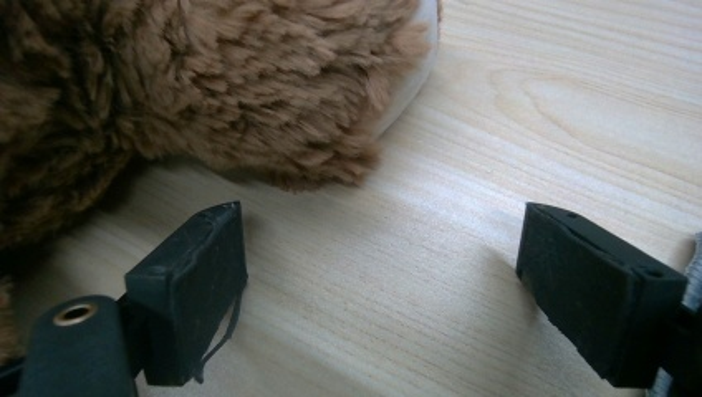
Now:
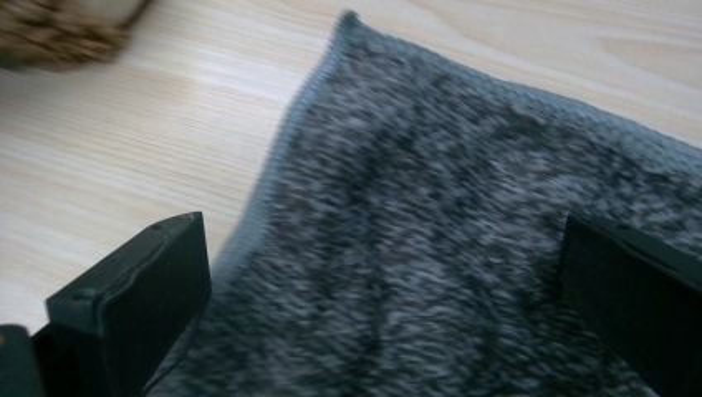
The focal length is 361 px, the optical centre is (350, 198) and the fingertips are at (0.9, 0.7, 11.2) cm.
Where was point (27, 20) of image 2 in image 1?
[315, 144]
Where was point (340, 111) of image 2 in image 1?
out of view
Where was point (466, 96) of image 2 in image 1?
out of view
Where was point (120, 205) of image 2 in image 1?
out of view
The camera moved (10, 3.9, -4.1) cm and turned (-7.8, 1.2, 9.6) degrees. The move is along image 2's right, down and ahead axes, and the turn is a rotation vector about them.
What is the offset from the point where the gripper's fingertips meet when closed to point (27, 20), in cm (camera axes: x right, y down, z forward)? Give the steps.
In image 1: (315, 144)
Lens distortion: small
Without the rotation = (315, 144) rotated by (7.8, -1.2, -9.6) degrees = (293, 100)
Disparity in x = 293 - 27 = 266 px
Pixels from centre = 293 - 350 = -57 px
Depth = (focal length * move right - pixels from centre * move ahead) / disparity = (361 * 10 - (-57) * (-4.1)) / 266 = (3610 - 233.7) / 266 = 3376.3 / 266 = 12.7 cm
Right of the camera = (x - centre x) * depth / focal length = (27 - 350) * 12.7 / 361 = -11.4 cm
Down from the camera = (y - centre y) * depth / focal length = (20 - 198) * 12.7 / 361 = -6.3 cm
From the fingertips = (right, down, depth) - fingertips = (-11.4, -6.3, 12.7) - (0.9, 0.7, 11.2) = (-12.3, -7.0, 1.5) cm
Would the fingertips close on that exact spot? no
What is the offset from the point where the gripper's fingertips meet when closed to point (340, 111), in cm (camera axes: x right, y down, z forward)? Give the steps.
In image 1: out of view, so can't triangulate
Estimated depth ≈ 11.5 cm
Right of the camera = (x - centre x) * depth / focal length = (340 - 350) * 11.5 / 361 = -0.3 cm
Down from the camera = (y - centre y) * depth / focal length = (111 - 198) * 11.5 / 361 = -2.8 cm
From the fingertips = (right, down, depth) - fingertips = (-0.3, -2.8, 11.5) - (0.9, 0.7, 11.2) = (-1.2, -3.5, 0.3) cm
Would the fingertips close on that exact spot? no
